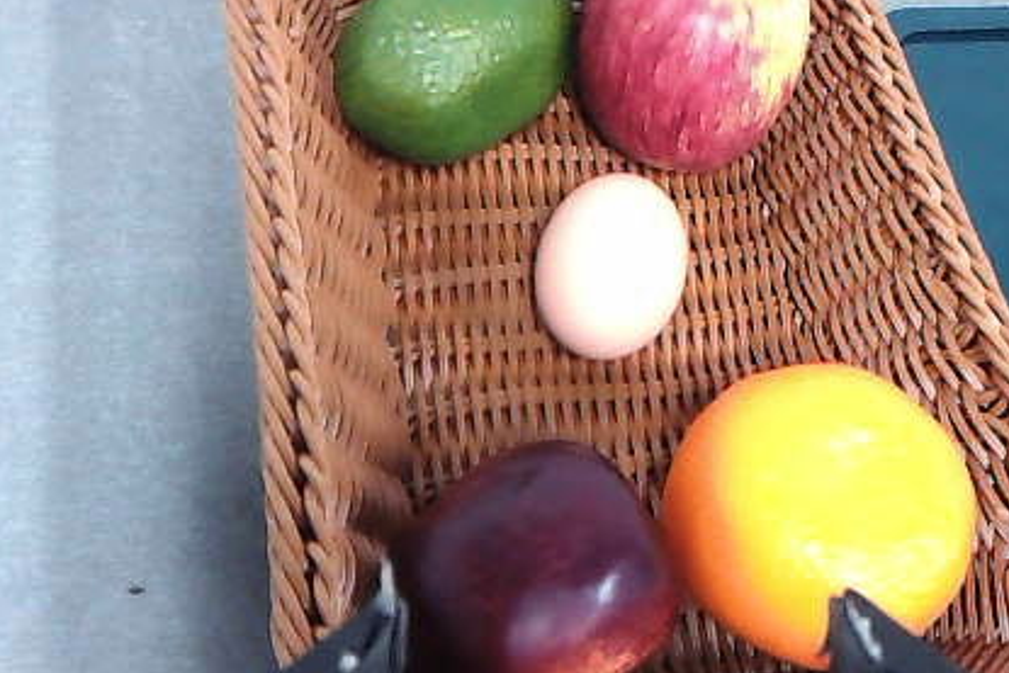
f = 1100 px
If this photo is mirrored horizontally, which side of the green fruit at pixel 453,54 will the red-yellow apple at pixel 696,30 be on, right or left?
Left

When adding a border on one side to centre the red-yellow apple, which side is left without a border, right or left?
Left

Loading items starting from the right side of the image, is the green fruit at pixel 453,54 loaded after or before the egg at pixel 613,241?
After

